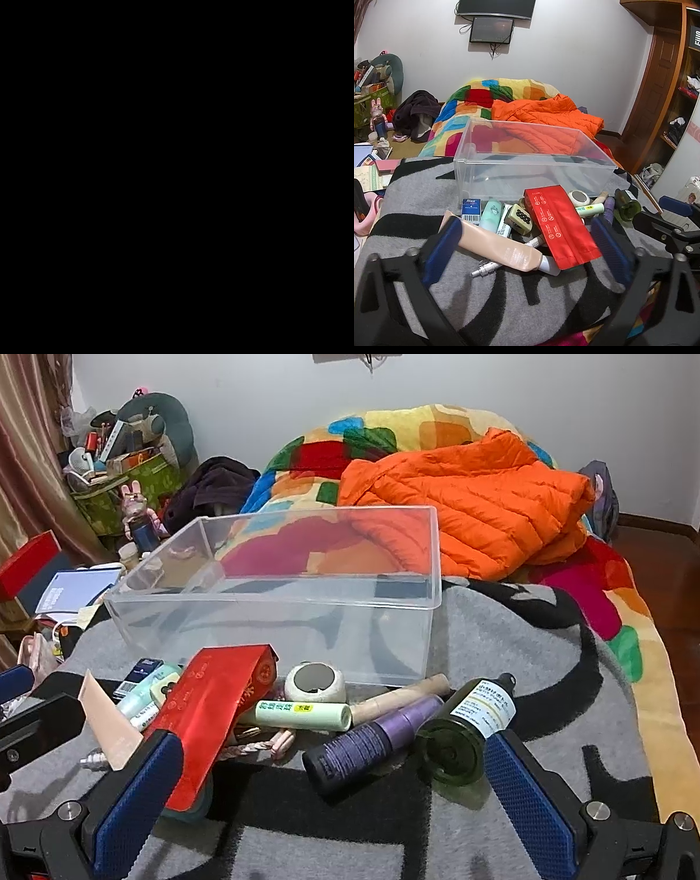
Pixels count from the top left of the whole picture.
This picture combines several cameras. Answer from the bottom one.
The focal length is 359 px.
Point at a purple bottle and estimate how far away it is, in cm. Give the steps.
Location: (374, 743)
Edges: (368, 722), (387, 763)
Size in the image = sqrt((387 - 368)^2 + (763 - 722)^2) = 45 px
Real size: about 2.4 cm
Depth = focal length * real size / size in the image = 359 * 2.4 / 45 = 19.1 cm
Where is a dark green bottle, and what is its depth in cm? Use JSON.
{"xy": [467, 727], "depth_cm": 15.5}
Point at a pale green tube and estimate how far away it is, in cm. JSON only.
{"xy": [302, 713], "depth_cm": 19.9}
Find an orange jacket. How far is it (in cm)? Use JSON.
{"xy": [467, 504], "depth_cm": 50.7}
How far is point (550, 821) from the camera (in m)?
0.062
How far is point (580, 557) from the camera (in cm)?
52.0
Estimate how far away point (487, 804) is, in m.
0.166
